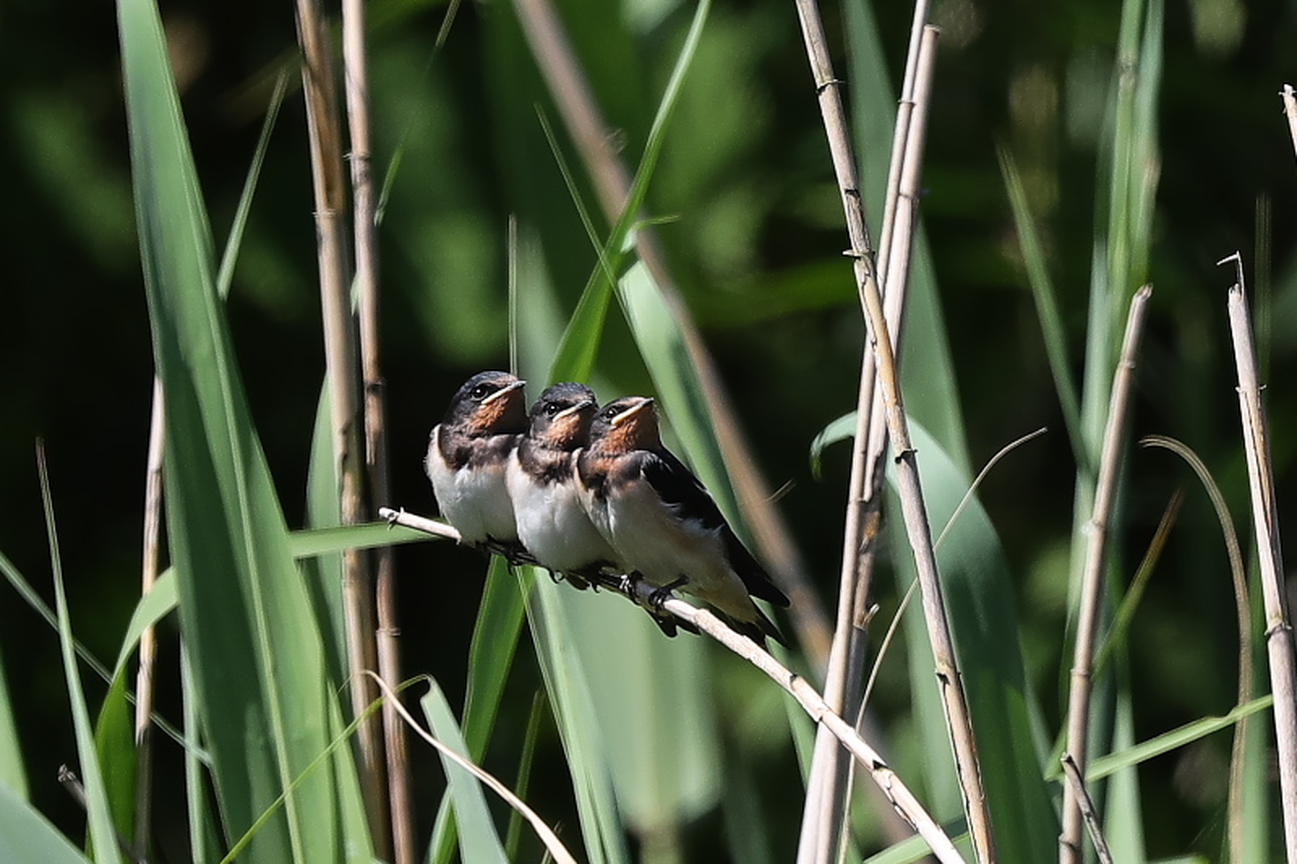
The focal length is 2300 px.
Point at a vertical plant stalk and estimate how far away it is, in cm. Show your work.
Pixel: (148, 631)
Endpoints: (141, 851), (154, 378)
Apparent span = √((154 - 141)² + (851 - 378)²) = 473 px
Real span ≈ 20.0 cm
Depth = focal length × real span / apparent span = 2300 × 20.0 / 473 = 97.3 cm
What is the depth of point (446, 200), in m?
1.498
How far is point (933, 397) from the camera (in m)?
0.906
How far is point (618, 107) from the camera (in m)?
0.940
